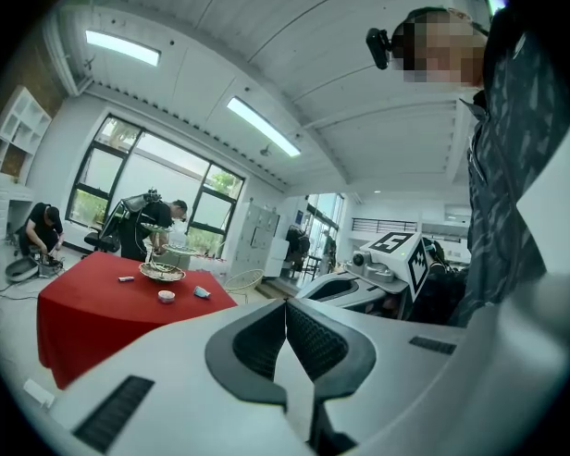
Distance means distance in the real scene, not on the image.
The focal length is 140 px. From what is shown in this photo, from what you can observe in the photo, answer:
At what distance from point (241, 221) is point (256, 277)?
1370mm

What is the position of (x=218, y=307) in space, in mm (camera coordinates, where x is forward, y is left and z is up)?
(572, 311, -375)

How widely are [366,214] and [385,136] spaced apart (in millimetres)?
4223

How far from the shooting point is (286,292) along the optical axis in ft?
9.706

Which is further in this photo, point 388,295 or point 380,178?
point 380,178

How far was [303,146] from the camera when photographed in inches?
90.88

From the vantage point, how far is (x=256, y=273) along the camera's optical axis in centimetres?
322.2

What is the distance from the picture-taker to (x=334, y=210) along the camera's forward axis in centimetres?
536.6

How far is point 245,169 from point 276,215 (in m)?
1.384

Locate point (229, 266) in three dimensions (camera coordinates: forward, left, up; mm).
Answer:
(2822, 1175, -831)

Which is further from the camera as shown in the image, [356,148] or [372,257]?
[356,148]

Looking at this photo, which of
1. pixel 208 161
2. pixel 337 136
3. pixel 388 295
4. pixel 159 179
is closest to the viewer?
pixel 388 295

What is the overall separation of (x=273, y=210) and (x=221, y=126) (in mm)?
2177

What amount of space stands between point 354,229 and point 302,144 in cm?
426.0

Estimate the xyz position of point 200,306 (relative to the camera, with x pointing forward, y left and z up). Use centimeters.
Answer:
(51.8, 37.5, -34.8)

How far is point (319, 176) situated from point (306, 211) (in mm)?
1906

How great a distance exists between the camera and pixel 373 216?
4975mm

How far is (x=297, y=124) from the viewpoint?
1608 millimetres

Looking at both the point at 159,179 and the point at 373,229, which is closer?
the point at 159,179

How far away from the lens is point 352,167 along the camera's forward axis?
2.471 metres

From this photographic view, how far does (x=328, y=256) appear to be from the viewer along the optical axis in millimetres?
4245

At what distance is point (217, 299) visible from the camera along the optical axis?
64.7cm

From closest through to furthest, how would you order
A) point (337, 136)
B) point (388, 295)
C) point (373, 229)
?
point (388, 295) → point (337, 136) → point (373, 229)
